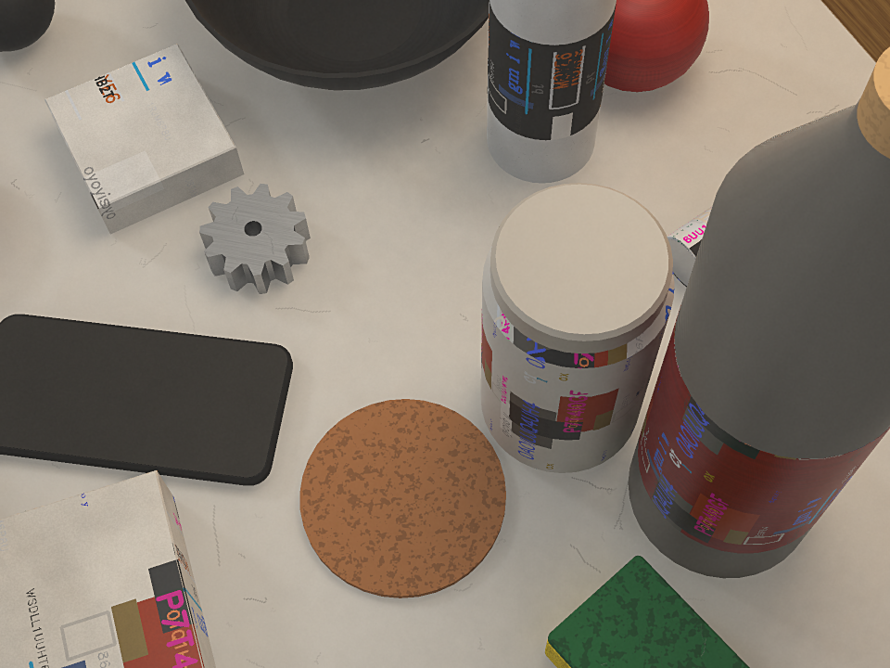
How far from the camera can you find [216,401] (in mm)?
618

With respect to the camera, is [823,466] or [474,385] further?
[474,385]

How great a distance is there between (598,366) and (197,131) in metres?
0.29

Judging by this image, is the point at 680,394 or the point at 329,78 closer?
the point at 680,394

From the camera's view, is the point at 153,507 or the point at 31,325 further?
the point at 31,325

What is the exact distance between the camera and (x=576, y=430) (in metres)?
0.55

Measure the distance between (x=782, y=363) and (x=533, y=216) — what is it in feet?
0.48

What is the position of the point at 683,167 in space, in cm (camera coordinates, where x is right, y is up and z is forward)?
(13.0, 9.1, 68.4)

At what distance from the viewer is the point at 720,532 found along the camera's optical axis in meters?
0.53

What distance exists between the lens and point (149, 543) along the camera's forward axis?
1.821ft

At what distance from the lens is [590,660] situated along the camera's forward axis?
21.08 inches

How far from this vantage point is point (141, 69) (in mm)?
688

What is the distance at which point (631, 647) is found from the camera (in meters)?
0.54

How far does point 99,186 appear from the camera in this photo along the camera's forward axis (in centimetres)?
65.4

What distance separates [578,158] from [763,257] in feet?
1.01

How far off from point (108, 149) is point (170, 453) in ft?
0.56

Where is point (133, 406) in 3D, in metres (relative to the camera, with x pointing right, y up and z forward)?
(-0.153, -0.036, 0.618)
